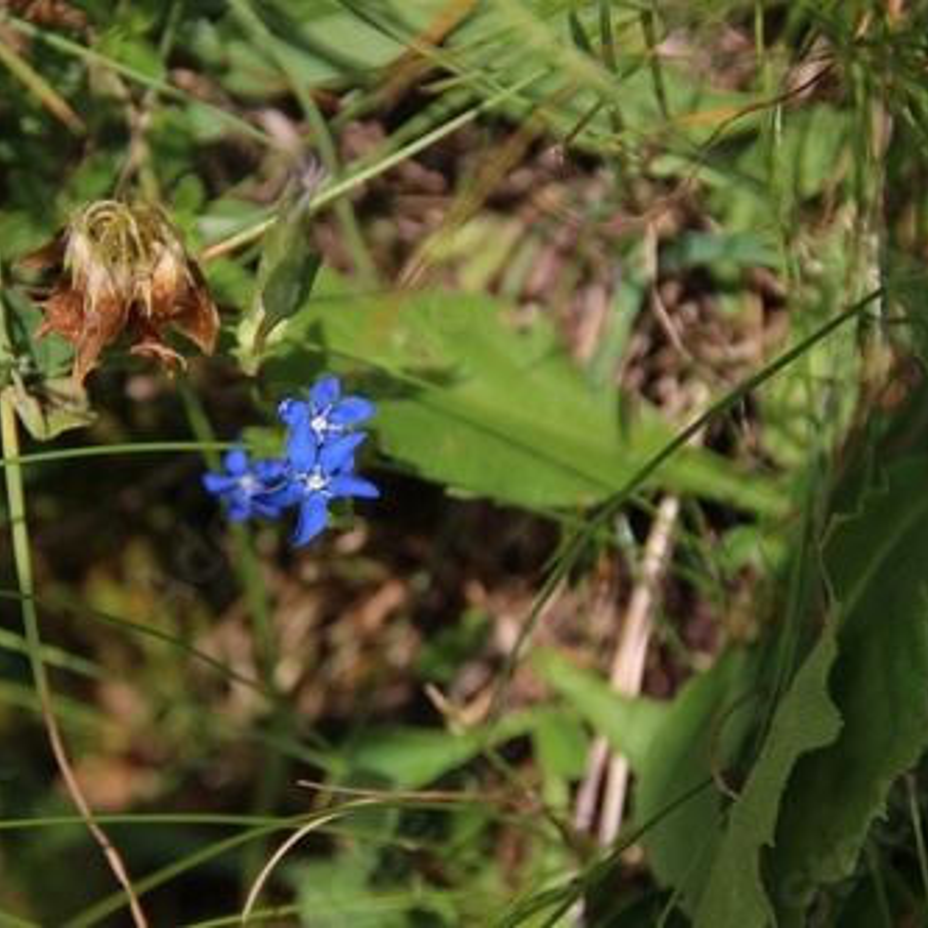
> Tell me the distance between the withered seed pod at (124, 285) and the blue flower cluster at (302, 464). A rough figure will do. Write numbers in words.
Three centimetres
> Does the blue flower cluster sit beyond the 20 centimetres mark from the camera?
Yes
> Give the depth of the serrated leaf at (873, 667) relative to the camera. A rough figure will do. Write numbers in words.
Thirty-one centimetres
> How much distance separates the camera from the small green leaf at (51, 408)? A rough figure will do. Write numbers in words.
Thirty-one centimetres
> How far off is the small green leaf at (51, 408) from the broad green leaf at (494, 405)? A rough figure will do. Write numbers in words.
Seven centimetres
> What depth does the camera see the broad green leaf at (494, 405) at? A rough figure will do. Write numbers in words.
Thirty-six centimetres
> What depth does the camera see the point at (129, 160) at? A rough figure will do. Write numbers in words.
Thirty-four centimetres
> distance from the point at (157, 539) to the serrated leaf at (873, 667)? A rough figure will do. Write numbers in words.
Thirteen centimetres
